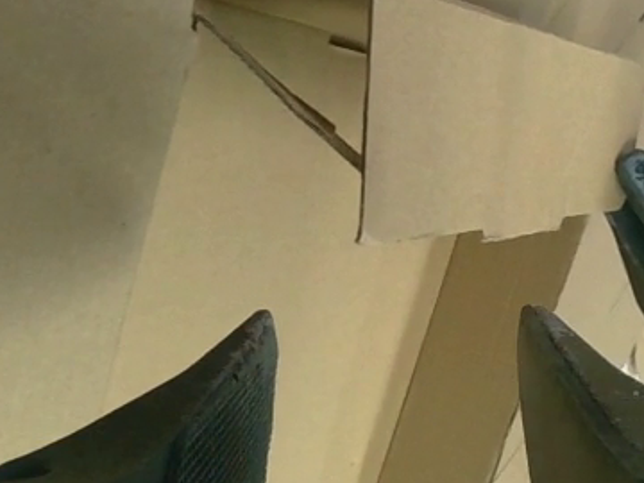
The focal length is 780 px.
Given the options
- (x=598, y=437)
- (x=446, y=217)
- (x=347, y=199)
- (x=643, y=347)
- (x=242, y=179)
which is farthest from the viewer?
(x=643, y=347)

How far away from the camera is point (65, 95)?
0.14 metres

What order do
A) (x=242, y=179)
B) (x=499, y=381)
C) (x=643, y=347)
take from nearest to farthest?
(x=242, y=179), (x=499, y=381), (x=643, y=347)

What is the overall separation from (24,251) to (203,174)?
0.332 ft

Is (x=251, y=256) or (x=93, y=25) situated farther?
(x=251, y=256)

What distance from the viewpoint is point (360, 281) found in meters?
0.32

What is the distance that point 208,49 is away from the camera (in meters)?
0.23

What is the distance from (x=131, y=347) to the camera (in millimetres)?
255

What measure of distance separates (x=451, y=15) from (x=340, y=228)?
0.399 ft

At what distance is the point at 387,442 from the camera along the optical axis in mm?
389

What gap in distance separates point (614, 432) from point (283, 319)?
217 mm

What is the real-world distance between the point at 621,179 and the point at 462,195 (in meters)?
0.11

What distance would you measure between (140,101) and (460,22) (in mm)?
85

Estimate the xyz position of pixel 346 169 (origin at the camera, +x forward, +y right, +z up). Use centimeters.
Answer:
(28.6, 1.0, 2.7)

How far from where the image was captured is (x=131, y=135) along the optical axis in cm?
15.5

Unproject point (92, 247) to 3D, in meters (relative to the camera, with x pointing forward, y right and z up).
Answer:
(0.159, -0.045, -0.001)

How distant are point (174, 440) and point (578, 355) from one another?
2.38 inches

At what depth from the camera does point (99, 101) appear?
0.483ft

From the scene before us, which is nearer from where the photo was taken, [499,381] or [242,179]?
[242,179]

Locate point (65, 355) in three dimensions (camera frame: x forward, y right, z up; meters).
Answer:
(0.165, -0.052, -0.023)

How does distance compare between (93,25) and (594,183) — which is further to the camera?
(594,183)

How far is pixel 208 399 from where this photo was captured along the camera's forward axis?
10.0 cm

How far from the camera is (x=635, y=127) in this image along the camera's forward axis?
293 mm
